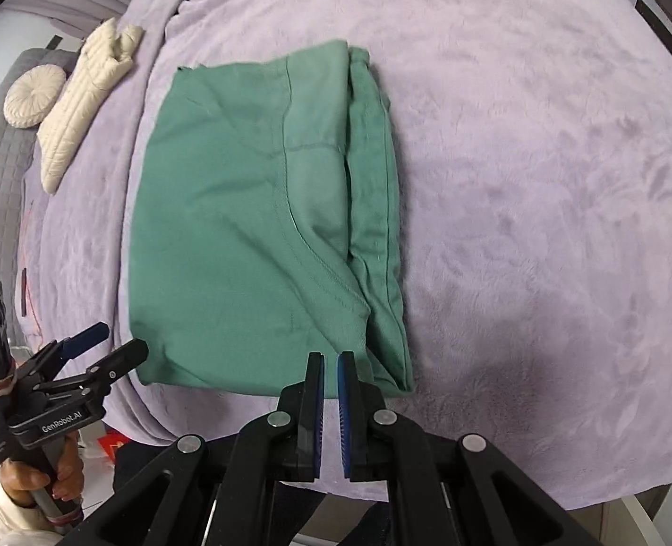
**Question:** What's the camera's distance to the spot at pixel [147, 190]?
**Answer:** About 9.0 inches

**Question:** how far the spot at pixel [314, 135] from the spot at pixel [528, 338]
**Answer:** About 7.2 inches

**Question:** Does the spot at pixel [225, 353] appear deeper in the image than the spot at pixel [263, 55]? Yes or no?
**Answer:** No

